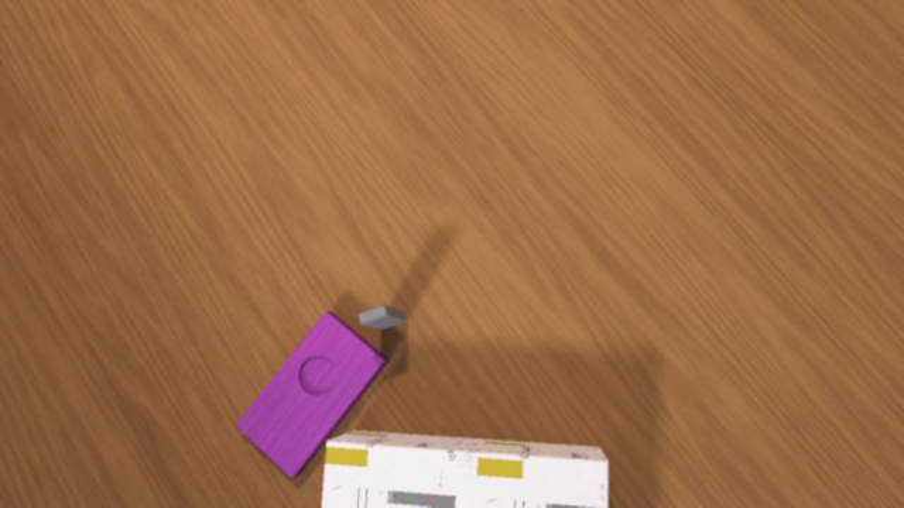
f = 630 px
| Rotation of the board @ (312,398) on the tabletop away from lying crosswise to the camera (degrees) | 51° |
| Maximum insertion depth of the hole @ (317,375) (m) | 0.003 meters |
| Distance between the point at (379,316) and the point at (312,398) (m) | 0.077 meters |
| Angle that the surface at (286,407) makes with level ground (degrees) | 0° |
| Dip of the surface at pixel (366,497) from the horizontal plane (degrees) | 0° |
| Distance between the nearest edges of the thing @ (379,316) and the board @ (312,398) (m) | 0.012 meters |
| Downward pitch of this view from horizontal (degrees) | 78° |
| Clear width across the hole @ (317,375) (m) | 0.024 meters |
